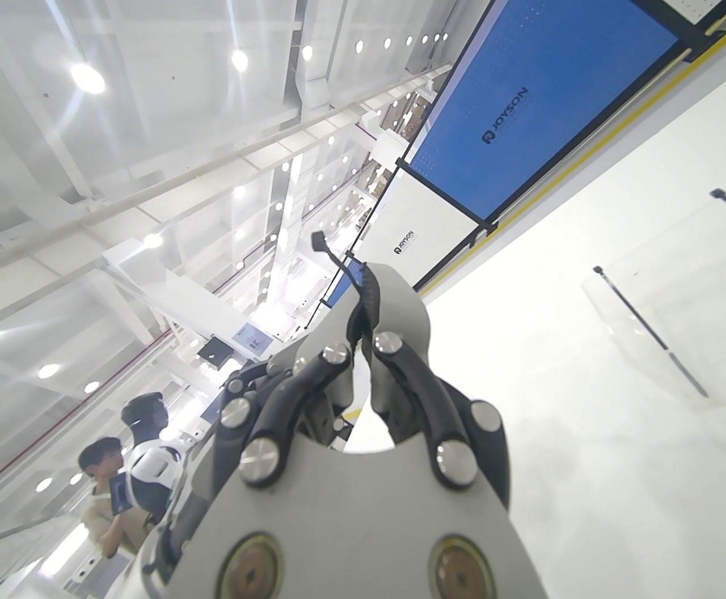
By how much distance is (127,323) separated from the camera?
4.122 meters

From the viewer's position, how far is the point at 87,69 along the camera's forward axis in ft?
8.204

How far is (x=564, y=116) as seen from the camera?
171.3 cm

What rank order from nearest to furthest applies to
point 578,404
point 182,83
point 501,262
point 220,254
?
point 578,404
point 501,262
point 182,83
point 220,254

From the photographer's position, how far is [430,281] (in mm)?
2844

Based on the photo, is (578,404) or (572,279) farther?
(572,279)

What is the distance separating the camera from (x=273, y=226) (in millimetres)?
5888

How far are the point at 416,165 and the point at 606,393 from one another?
228.9 cm

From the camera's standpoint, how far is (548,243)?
36.5 centimetres

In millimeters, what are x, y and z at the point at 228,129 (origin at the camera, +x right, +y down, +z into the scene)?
(-2389, -2469, 4049)

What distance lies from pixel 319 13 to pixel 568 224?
5538mm

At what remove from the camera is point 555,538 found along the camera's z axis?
160 millimetres

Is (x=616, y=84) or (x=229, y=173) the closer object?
(x=616, y=84)

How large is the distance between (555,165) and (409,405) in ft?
8.112

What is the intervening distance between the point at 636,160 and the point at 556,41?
75.03 inches

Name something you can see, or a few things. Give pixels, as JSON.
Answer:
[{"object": "black zip tie", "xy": [332, 256]}, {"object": "clear plastic sheet", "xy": [623, 307]}]

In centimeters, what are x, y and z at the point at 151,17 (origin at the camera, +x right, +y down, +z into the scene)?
(-238.5, -280.4, 263.3)

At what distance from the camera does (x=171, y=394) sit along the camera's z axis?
187.88 inches
